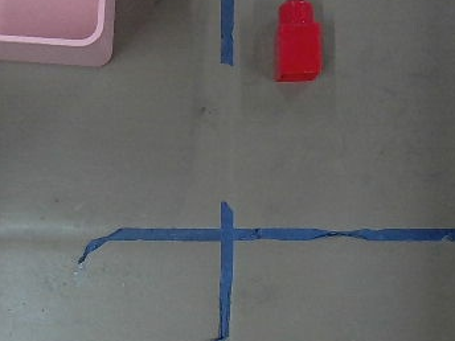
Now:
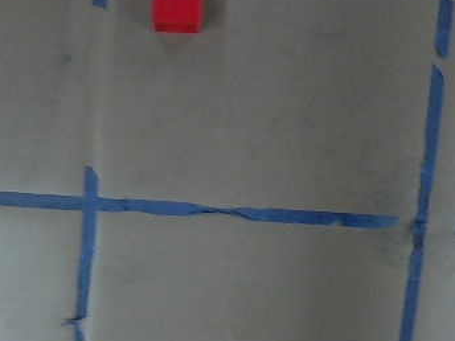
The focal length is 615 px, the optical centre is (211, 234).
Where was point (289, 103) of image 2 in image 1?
[395, 136]
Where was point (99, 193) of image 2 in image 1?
[235, 225]
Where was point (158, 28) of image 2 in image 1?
[279, 79]
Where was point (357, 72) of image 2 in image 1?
[453, 104]
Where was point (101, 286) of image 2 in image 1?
[239, 307]
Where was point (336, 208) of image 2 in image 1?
[444, 224]
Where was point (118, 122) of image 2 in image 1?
[248, 161]
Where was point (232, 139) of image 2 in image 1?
[348, 170]
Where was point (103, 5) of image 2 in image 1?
[230, 63]
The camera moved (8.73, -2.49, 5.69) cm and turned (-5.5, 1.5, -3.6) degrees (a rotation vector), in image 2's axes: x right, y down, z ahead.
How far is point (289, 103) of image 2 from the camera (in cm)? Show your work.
Match in image 1: (395, 136)
Lens distortion: small
Without the rotation = (395, 136) rotated by (5.5, -1.5, 3.6) degrees = (389, 87)
Shift in x = 389 - 289 = 100 px
Pixels from centre = 389 - 211 = 178 px
Depth = (focal length × move right - pixels from centre × move ahead) / shift = (615 × 8.73 - 178 × 5.69) / 100 = (5368.95 - 1012.82) / 100 = 4356.13 / 100 = 43.6 cm
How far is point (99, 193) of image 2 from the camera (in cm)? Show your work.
Match in image 1: (235, 225)
Lens distortion: small
Without the rotation = (235, 225) rotated by (5.5, -1.5, 3.6) degrees = (221, 167)
Shift in x = 221 - 99 = 122 px
Pixels from centre = 221 - 211 = 10 px
Depth = (focal length × move right - pixels from centre × move ahead) / shift = (615 × 8.73 - 10 × 5.69) / 122 = (5368.95 - 56.9) / 122 = 5312.05 / 122 = 43.5 cm
